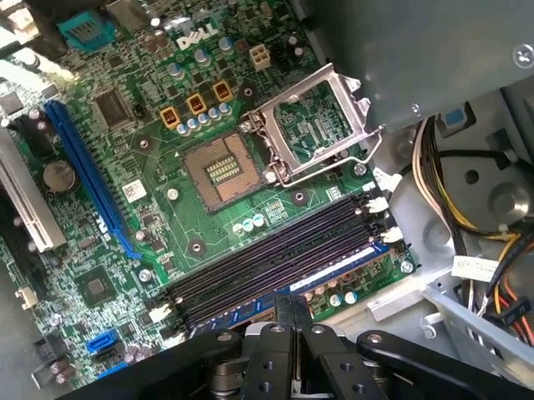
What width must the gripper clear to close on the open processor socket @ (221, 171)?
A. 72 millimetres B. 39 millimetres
B
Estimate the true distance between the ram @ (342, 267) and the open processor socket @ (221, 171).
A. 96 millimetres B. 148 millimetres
A
